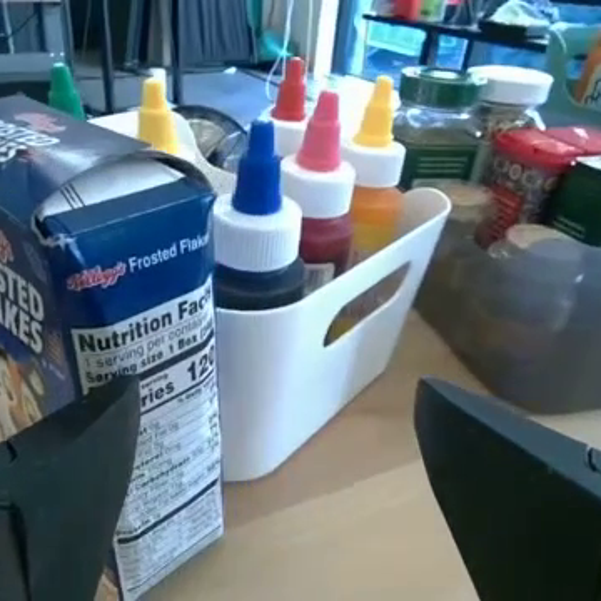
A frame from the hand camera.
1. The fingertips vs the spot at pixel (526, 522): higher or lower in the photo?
higher
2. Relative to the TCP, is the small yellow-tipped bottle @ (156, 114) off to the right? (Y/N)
N
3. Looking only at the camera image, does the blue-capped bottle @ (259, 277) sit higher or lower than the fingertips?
higher
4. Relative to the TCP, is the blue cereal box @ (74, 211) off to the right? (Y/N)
N
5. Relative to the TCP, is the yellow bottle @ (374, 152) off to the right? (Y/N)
Y
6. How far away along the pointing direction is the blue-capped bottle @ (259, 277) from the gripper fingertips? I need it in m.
0.055 m
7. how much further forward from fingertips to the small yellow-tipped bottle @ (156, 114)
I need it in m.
0.102 m
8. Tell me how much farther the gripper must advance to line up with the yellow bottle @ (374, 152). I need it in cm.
12.3 cm
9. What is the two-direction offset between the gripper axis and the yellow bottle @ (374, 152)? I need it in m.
right 0.048 m, up 0.040 m
